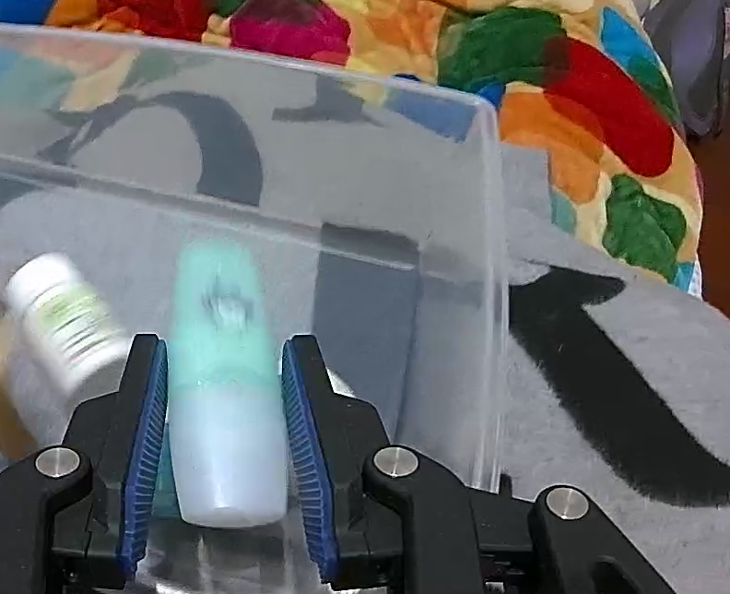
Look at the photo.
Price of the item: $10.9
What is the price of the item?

The item costs $10.9.

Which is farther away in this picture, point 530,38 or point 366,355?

point 530,38

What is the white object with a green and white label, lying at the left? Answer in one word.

Bottle

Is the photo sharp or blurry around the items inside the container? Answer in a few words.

Somewhat blurry

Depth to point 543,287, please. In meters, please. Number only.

0.235

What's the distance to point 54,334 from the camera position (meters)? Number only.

0.150

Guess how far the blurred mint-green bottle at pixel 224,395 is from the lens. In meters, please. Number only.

0.117

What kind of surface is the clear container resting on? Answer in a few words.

Grey fabric with dark markings

